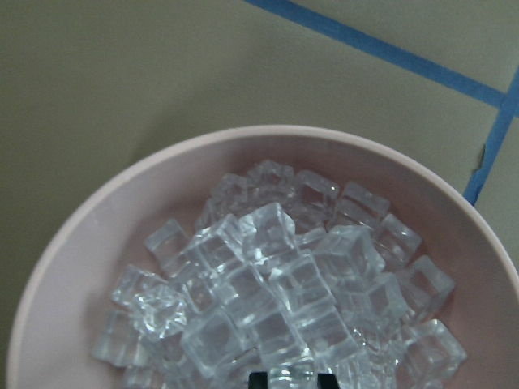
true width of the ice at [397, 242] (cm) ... 2.0
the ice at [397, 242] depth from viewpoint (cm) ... 17.9
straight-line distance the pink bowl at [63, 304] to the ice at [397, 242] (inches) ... 6.0
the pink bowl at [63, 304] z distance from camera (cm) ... 15.7
